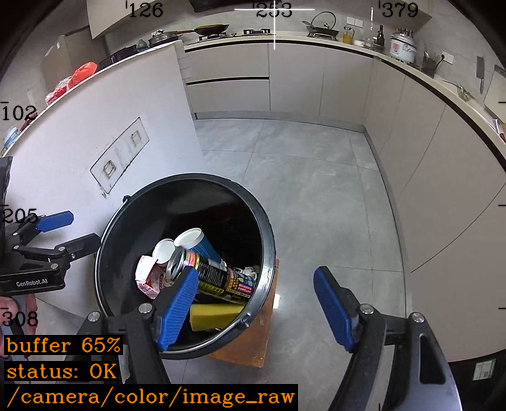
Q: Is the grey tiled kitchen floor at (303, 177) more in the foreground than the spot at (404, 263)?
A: no
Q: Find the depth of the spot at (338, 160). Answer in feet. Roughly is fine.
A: 4 ft
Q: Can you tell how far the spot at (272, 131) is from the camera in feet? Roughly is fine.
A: 5 ft
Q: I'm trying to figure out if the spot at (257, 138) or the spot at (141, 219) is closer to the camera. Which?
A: the spot at (141, 219)
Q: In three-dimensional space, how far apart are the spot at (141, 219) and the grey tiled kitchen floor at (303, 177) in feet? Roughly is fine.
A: 4 ft
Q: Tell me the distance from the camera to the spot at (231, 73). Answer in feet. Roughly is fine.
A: 4 ft
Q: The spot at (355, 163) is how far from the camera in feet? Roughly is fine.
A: 4 ft
